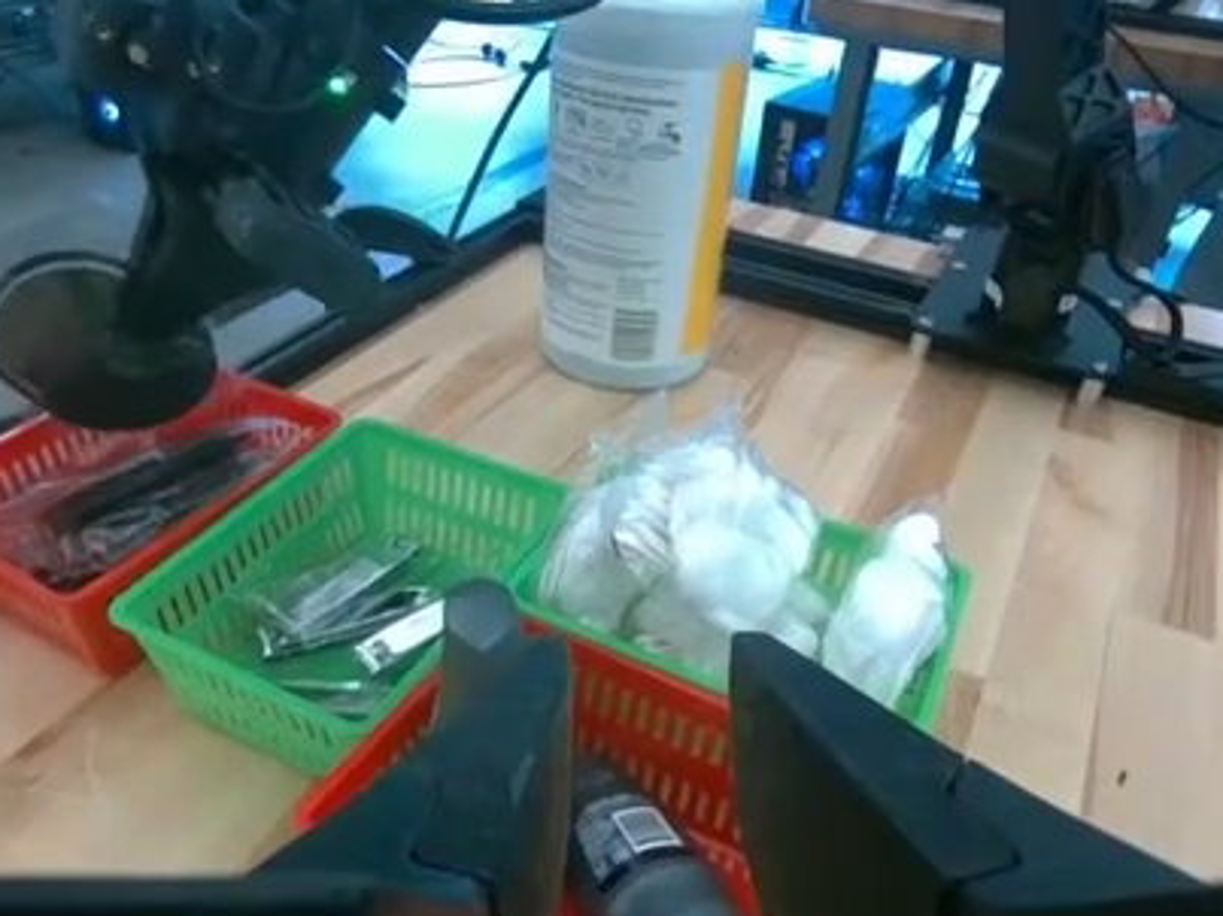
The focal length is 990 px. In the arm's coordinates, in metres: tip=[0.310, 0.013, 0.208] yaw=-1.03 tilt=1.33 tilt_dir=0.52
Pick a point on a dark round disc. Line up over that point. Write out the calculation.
Dark round disc: at (77, 344)
Going straight down, the gripper lands: below the picture
Offset right in the picture ≈ -0.201 m
Offset up in the picture ≈ 0.278 m
Picture right, in the arm's axes = (cos(yaw), sin(yaw)) = (cos(-1.03), sin(-1.03)) = (0.515, -0.857)
Picture up, in the arm's axes = (-sin(yaw), cos(yaw)) = (0.857, 0.515)
Move = offset right × picture right + offset up × picture up = -0.201 × (0.515, -0.857) + 0.278 × (0.857, 0.515) = (0.135, 0.315) m
Goal = tip + move = (0.310, 0.013) + (0.135, 0.315) = (0.445, 0.328) m
Length of the move = √(0.135² + 0.315²) = 0.343 m
Lined up to begin with (within 0.02 m)? 0.343 ≥ 0.02, so no
